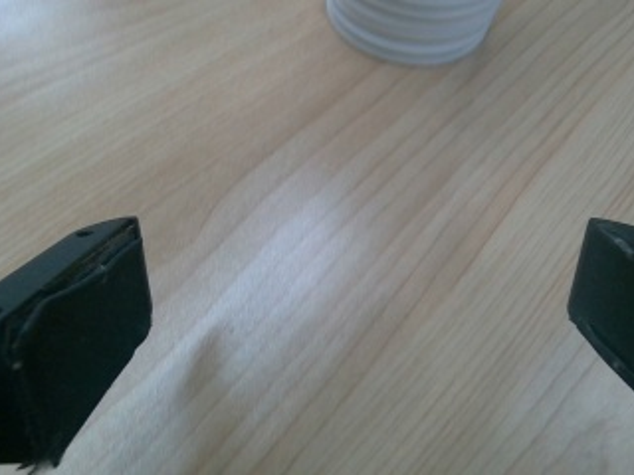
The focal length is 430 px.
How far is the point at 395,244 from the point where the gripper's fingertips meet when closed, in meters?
0.029

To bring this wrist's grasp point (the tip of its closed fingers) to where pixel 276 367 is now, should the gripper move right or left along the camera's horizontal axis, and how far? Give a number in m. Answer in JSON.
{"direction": "left", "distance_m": 0.025}

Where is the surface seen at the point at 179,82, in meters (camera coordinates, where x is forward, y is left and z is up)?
(0.166, 0.052, 0.060)

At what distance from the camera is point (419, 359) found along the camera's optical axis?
122 millimetres

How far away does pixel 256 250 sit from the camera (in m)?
0.136

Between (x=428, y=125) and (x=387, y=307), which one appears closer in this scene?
(x=387, y=307)

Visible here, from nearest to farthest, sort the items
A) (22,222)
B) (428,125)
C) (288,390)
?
(288,390) < (22,222) < (428,125)

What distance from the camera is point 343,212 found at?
0.469 feet

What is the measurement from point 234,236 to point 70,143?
0.229 ft

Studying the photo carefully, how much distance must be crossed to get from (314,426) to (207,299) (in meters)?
0.047

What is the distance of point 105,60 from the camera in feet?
0.559

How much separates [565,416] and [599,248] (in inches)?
2.42

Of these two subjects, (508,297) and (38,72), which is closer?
(508,297)

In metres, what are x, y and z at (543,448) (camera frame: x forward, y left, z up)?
(0.113, -0.061, -0.057)

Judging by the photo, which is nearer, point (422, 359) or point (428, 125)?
point (422, 359)

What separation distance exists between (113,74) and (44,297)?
131 mm

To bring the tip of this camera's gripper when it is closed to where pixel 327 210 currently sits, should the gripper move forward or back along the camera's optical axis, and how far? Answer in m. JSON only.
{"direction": "forward", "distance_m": 0.032}

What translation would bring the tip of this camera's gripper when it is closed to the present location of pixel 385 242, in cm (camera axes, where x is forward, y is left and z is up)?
(2.7, -0.8, 0.0)

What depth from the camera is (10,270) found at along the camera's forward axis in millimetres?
132

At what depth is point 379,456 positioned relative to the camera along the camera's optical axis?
0.112 meters

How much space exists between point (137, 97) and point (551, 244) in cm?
15.6

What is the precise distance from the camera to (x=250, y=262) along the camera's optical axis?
135mm

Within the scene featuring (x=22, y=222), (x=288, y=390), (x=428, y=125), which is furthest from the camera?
(x=428, y=125)

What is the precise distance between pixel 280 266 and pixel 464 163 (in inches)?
2.99

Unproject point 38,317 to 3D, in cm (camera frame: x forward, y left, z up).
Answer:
(6.2, 3.9, -1.1)

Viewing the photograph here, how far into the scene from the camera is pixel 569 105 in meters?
0.167

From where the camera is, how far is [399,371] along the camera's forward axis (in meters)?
0.121
